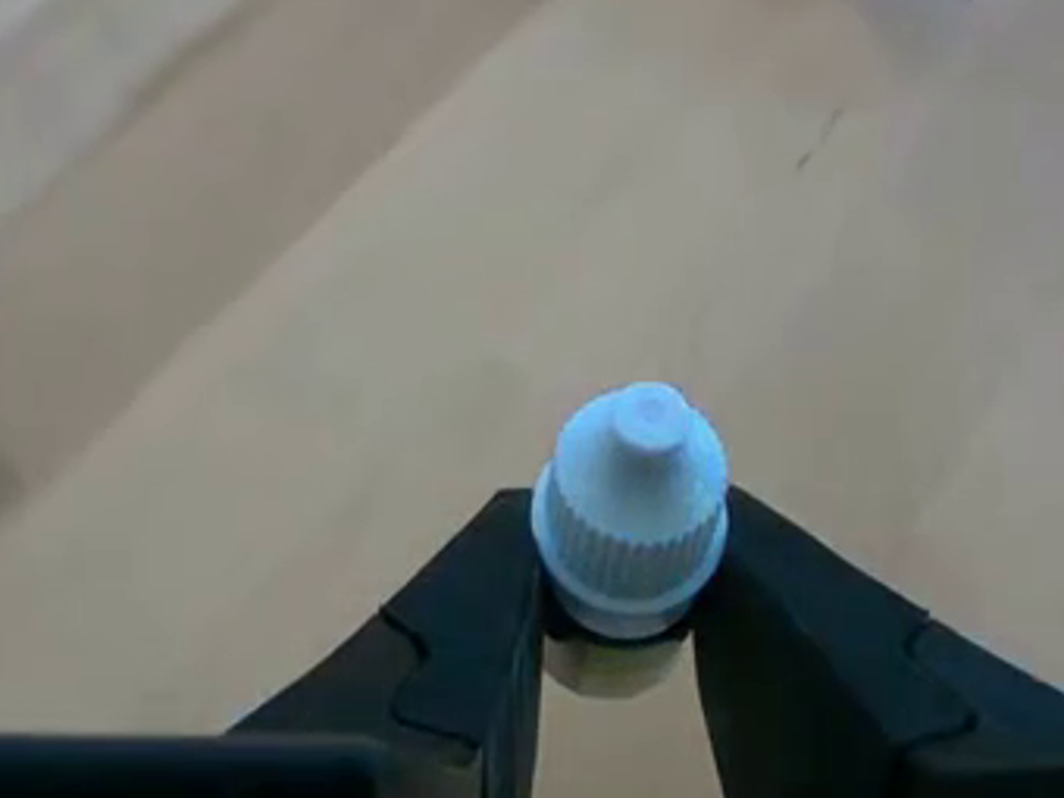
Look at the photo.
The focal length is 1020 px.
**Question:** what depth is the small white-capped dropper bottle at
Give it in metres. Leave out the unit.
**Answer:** 0.09

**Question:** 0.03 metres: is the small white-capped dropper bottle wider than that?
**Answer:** No.

